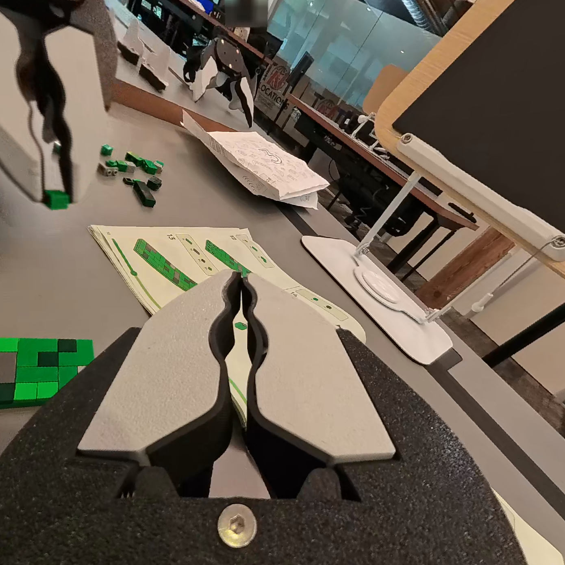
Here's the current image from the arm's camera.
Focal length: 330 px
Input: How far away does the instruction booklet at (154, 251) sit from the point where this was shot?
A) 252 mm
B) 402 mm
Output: A
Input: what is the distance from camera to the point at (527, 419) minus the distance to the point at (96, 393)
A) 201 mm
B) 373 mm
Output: B
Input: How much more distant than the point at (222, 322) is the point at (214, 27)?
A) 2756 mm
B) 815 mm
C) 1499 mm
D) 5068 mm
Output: A
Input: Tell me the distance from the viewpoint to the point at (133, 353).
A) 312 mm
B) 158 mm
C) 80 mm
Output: C
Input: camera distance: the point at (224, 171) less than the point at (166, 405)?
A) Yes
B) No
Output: B
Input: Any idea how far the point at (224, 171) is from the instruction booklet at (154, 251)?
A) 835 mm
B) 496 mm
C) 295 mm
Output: C
